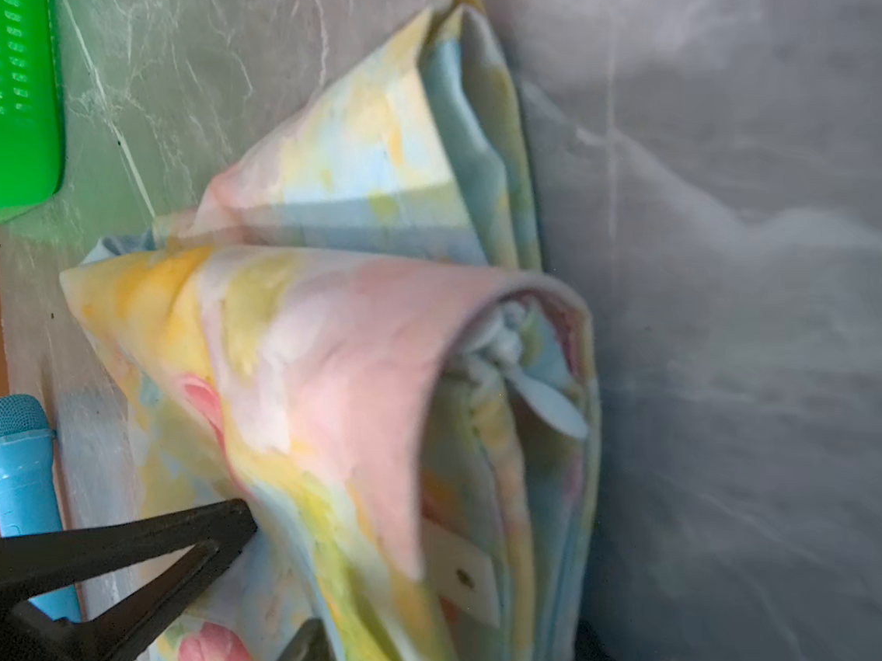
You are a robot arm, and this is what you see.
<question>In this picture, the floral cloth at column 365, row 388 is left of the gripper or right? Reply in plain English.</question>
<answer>I'd say left.</answer>
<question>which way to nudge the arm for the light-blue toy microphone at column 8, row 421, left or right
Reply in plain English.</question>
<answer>It's left for the light-blue toy microphone at column 8, row 421.</answer>
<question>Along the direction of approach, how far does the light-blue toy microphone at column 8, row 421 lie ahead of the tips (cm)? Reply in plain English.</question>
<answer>24.8 centimetres more.</answer>
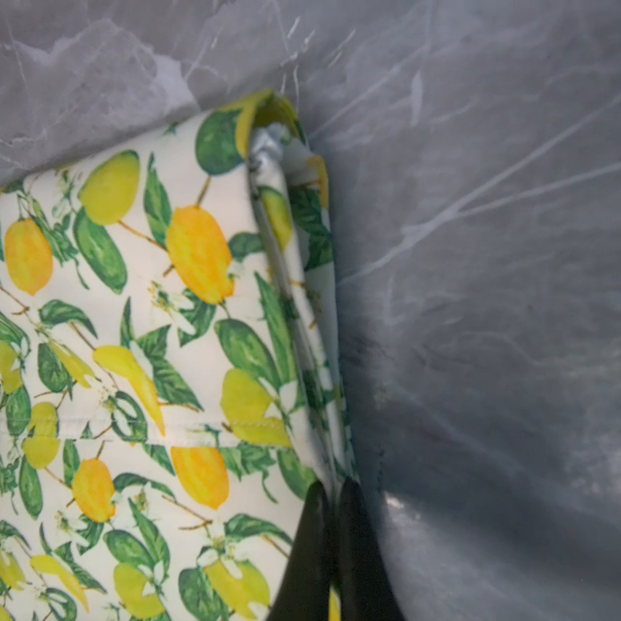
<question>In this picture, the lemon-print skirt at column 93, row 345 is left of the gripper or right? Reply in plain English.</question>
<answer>I'd say left.</answer>
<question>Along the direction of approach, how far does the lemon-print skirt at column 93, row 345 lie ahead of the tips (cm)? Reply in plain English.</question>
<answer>3.9 centimetres more.</answer>
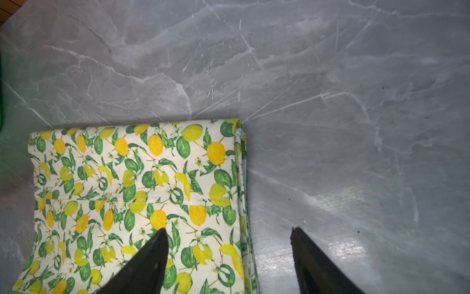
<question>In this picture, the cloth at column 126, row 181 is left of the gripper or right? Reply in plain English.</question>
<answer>I'd say left.</answer>
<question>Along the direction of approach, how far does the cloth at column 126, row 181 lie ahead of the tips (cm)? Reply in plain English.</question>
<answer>11.9 centimetres more.</answer>
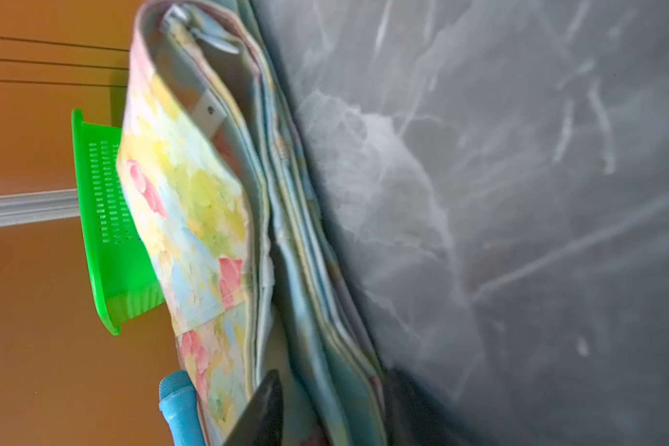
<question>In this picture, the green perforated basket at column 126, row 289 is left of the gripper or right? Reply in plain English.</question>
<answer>I'd say left.</answer>
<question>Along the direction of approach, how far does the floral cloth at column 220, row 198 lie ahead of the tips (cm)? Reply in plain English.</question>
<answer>4.8 centimetres more.</answer>
